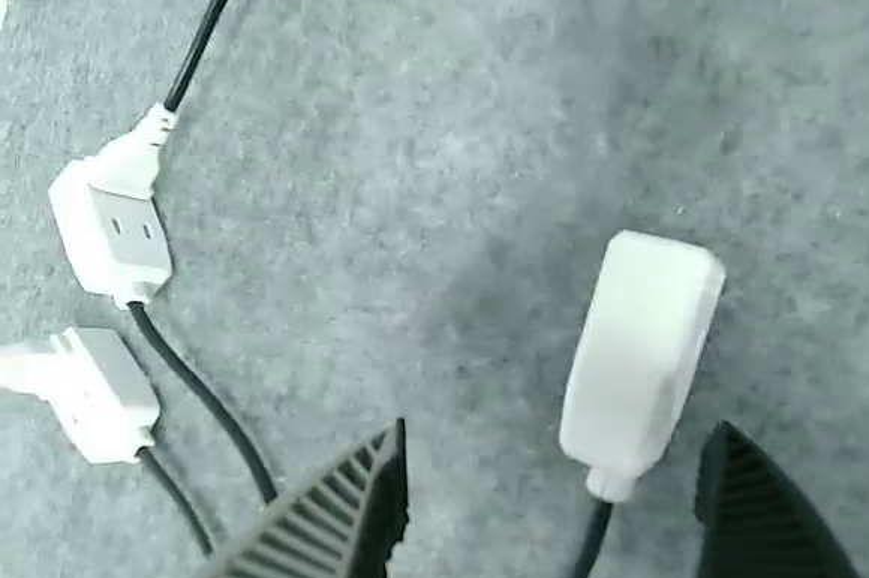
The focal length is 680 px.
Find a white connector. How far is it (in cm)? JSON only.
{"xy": [642, 339], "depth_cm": 12.8}
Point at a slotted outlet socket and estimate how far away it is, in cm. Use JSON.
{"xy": [113, 234], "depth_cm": 20.4}
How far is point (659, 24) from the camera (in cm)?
14.7
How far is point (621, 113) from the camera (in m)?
0.151
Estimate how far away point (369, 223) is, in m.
0.178
